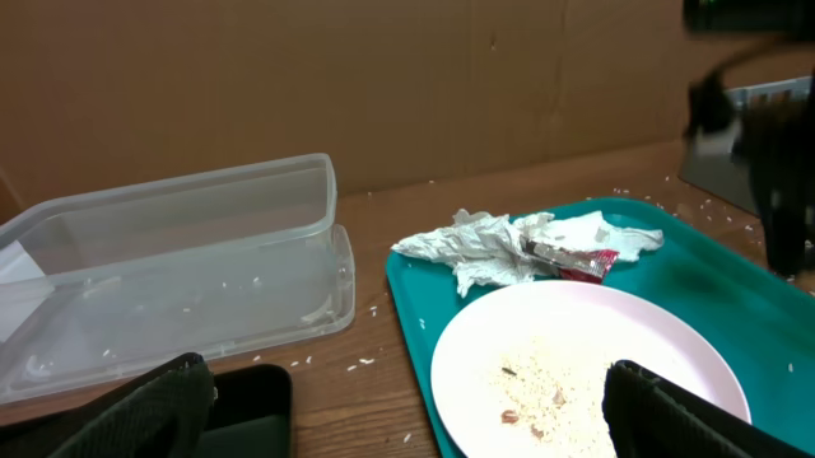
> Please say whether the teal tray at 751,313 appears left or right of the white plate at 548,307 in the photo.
right
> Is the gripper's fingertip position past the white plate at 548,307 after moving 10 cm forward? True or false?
false
